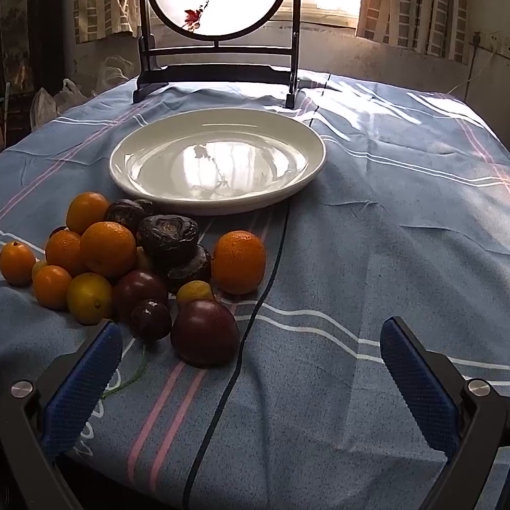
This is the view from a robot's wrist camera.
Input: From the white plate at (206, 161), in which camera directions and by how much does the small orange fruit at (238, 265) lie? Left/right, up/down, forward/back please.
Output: 0.048 meters right / 0.109 meters down / 0.173 meters back.
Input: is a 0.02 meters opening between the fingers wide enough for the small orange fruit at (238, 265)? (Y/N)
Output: N.
